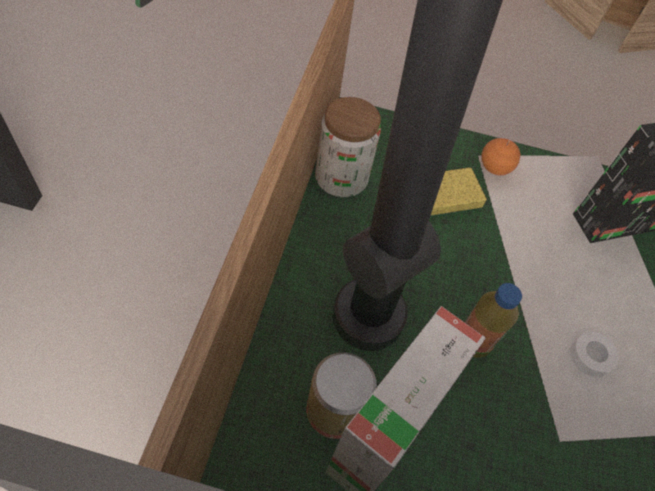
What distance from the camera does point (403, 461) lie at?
73.5 cm

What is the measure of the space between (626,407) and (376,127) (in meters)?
0.522

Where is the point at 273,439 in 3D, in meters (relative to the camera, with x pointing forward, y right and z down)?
(0.735, -0.068, 0.243)

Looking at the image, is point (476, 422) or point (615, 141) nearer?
point (476, 422)

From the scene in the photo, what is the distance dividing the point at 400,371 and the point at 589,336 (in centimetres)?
38.4

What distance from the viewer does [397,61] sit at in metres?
2.109

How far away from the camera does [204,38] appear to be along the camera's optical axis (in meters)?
2.076

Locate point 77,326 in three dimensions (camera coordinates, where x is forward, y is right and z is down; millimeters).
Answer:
(1450, -619, 200)

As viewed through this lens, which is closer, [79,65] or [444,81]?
[444,81]

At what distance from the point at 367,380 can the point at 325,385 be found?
0.160ft

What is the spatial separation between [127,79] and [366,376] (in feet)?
5.234

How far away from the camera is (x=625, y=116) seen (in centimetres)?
206.9

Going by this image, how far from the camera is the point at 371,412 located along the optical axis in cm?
56.7

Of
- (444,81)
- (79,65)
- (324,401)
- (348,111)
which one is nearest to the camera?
(444,81)

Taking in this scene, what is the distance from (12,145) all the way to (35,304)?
15.79 inches

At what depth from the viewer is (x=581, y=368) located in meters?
0.821

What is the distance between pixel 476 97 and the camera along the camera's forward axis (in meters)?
2.046

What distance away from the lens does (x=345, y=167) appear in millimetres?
885

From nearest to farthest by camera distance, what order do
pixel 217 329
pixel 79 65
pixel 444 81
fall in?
pixel 444 81, pixel 217 329, pixel 79 65

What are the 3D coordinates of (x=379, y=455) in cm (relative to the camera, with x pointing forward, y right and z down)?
(54.6, 4.8, 19.6)

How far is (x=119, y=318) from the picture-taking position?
147.2 cm

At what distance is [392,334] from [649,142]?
435 millimetres

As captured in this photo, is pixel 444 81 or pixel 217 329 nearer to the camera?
pixel 444 81
